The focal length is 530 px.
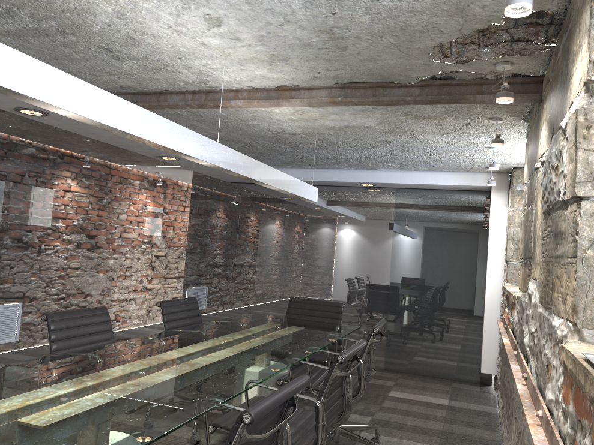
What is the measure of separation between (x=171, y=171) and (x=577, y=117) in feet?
17.8

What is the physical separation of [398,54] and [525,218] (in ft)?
3.95

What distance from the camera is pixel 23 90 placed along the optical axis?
4.85ft

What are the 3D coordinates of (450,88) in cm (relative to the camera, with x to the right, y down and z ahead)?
(78, -68, 271)

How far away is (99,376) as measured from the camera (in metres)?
2.04

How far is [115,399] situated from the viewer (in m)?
1.77

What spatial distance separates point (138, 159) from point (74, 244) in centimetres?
126

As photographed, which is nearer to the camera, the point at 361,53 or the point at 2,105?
the point at 361,53

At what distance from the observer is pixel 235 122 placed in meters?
3.91

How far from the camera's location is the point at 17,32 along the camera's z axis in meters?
2.44

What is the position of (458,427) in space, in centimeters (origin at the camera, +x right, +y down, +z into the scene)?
(122, 155, 404)

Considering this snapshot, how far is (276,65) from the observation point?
2634mm

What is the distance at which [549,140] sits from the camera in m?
2.11

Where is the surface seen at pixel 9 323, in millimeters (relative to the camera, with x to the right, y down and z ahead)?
(-2303, 810, 4255)

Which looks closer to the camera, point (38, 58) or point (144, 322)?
point (38, 58)

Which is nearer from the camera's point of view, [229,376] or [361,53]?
[229,376]

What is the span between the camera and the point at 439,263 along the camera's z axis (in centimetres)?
572

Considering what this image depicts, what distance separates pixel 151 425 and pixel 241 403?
1767 mm

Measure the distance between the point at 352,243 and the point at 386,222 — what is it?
46cm

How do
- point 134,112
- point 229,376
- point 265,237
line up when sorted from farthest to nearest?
1. point 265,237
2. point 229,376
3. point 134,112

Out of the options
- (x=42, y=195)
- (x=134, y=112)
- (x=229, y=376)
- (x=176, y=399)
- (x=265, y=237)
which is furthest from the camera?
(x=265, y=237)

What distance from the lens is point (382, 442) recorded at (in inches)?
141

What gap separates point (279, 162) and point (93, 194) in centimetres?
188
